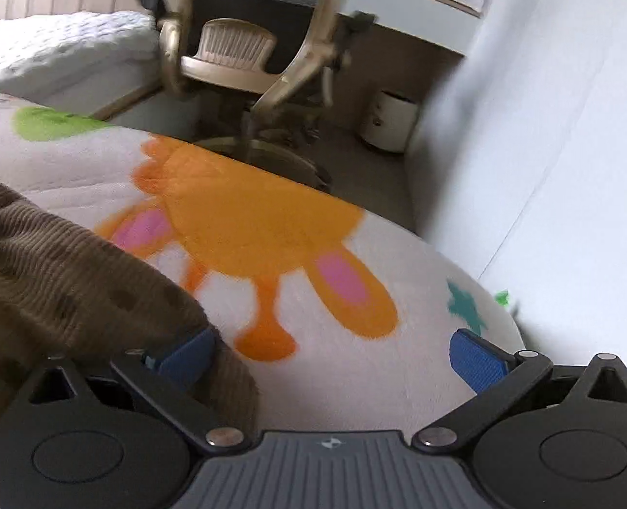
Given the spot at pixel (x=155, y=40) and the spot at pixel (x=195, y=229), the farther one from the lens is the spot at pixel (x=155, y=40).
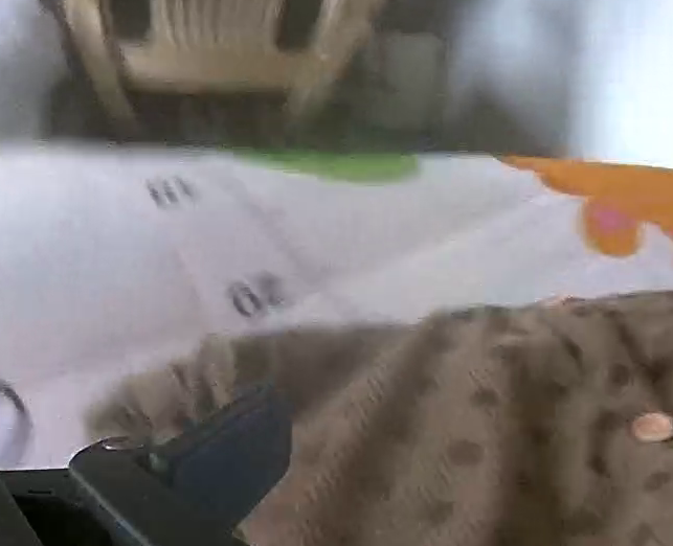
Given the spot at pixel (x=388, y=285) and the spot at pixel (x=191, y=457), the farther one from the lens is the spot at pixel (x=388, y=285).
